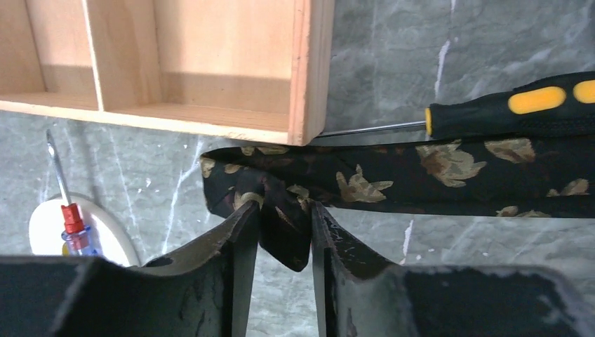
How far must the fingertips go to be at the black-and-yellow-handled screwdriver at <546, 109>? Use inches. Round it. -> ~5 inches
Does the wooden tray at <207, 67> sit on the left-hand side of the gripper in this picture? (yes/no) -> yes
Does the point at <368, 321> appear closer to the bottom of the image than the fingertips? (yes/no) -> yes
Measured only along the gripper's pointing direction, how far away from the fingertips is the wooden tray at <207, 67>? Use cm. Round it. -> ~9 centimeters
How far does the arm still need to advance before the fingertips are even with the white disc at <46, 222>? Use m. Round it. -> ~0.05 meters
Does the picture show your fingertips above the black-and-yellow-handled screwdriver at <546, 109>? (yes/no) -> no
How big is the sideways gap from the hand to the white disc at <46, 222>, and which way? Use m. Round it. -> left 0.22 meters
